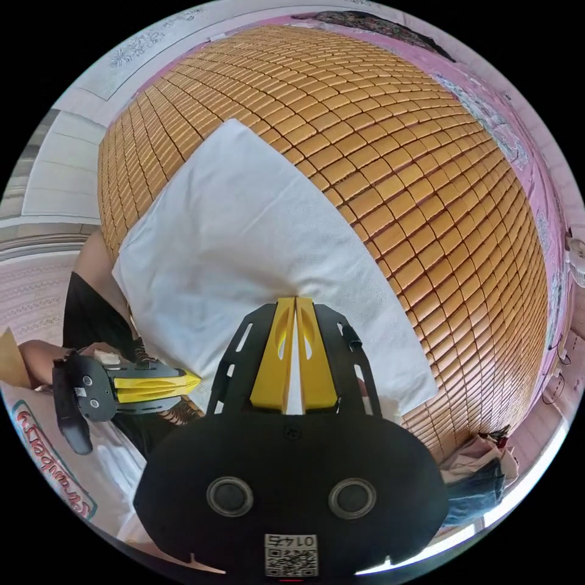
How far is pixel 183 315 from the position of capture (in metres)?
0.21

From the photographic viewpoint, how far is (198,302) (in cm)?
19.6

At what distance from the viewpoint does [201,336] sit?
206mm

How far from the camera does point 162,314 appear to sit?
0.21 metres

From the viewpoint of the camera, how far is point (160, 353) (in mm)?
228

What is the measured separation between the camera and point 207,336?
0.667ft
